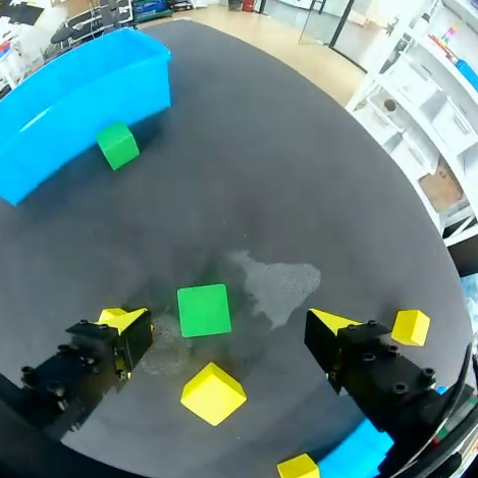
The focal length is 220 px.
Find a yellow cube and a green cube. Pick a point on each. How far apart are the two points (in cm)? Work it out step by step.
Yellow cube: at (214, 393), depth ≈ 10.2 cm
Green cube: at (204, 311), depth ≈ 11.8 cm
Gap across the image ≈ 5.0 cm
Depth gap = 11.8 - 10.2 = 1.6 cm
Total distance = √(gap across the image² + depth gap²) = √(5.0² + 1.6²) = 5.2 cm
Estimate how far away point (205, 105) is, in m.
0.205
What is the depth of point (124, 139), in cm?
15.3
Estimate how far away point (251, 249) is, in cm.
16.3
